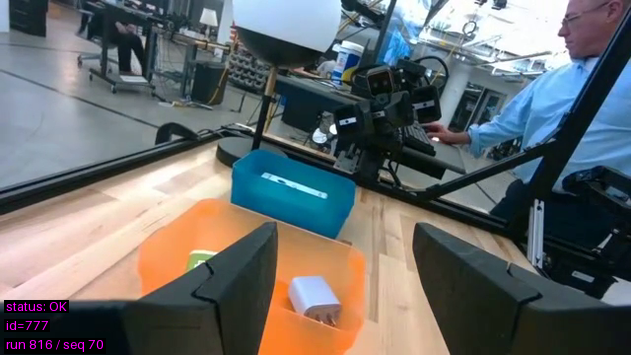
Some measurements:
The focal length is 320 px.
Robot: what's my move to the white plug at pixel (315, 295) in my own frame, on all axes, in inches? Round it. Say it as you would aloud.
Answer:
Left by one inch; down by six inches; forward by six inches
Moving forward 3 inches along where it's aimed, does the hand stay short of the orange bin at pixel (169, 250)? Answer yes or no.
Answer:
Yes
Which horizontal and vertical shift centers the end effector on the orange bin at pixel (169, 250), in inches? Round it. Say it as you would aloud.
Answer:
Left by six inches; down by four inches
